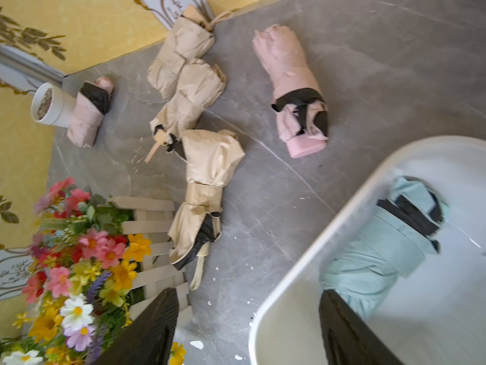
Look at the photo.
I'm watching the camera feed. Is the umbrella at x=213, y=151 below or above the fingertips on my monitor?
Above.
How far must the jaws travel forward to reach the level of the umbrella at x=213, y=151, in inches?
9.7
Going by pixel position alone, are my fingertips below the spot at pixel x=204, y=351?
No.
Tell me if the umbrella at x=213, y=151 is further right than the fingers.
No.
